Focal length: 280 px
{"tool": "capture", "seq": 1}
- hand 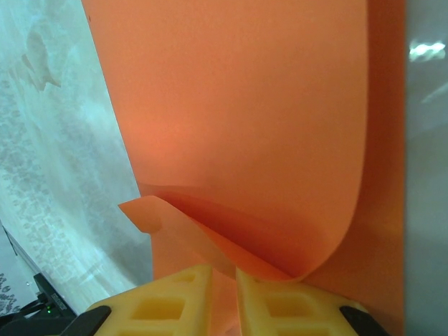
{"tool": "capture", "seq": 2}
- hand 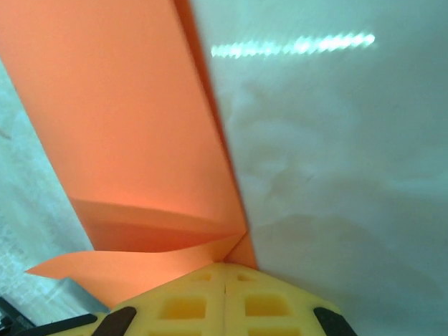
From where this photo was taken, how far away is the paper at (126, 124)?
~8.6 centimetres
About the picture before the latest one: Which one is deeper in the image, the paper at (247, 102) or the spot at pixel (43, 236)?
the spot at pixel (43, 236)
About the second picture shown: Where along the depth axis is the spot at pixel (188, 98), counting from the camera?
~6.9 centimetres
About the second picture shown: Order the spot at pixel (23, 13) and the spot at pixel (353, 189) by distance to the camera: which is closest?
the spot at pixel (353, 189)
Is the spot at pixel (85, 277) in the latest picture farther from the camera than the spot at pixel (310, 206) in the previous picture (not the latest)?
yes
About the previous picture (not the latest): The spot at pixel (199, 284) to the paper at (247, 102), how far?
~4.8 centimetres
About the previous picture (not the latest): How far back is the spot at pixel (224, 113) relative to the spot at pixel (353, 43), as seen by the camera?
~2.4 centimetres
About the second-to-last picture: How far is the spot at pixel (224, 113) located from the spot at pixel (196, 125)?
~1.1 centimetres
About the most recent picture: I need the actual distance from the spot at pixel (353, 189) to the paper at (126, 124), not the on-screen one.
~6.6 centimetres
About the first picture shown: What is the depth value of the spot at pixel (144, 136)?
~9.7 centimetres
